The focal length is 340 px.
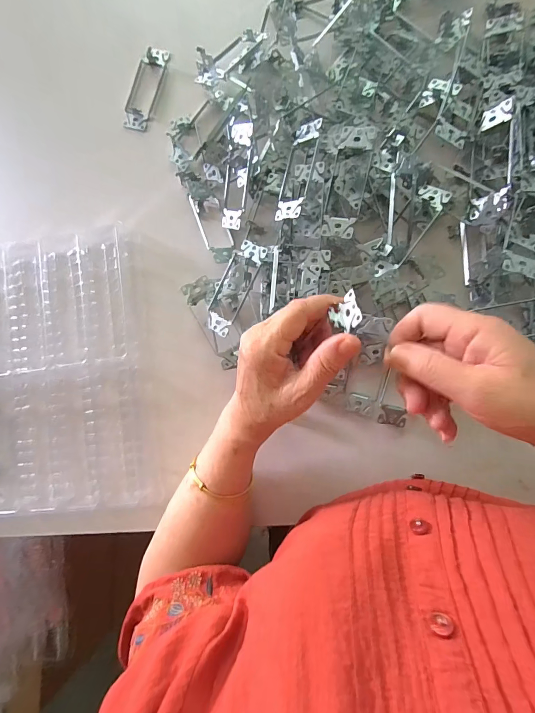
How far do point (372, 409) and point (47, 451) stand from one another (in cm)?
41.2

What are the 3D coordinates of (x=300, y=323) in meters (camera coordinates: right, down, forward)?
(0.027, -0.026, 0.272)

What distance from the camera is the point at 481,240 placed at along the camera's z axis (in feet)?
1.197

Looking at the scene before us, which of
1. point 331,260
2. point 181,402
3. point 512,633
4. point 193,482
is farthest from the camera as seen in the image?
point 181,402

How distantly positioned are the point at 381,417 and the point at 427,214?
222mm

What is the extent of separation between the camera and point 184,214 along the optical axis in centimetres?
42.9

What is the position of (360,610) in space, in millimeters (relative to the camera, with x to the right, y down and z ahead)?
(58, 159, 213)

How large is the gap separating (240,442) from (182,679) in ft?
0.532

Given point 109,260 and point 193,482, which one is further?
point 109,260

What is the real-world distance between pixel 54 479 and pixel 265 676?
0.363m

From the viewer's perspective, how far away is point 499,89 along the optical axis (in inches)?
13.50

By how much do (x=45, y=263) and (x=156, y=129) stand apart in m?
0.224

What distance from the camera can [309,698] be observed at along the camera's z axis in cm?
18.2

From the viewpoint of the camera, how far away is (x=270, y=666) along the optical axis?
204mm

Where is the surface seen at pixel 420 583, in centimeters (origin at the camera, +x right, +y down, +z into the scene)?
(10.0, 14.7, 22.2)

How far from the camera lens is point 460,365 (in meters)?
0.227

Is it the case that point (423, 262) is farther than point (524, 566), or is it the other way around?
point (423, 262)

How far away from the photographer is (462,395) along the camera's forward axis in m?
0.225

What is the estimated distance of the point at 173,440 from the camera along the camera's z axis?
0.417 meters

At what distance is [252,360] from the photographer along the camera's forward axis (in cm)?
27.0

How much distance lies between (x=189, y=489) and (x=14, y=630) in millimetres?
524

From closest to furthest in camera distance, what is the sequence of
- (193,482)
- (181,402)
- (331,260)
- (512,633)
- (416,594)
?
(512,633) → (416,594) → (193,482) → (331,260) → (181,402)

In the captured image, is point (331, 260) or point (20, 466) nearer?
point (331, 260)
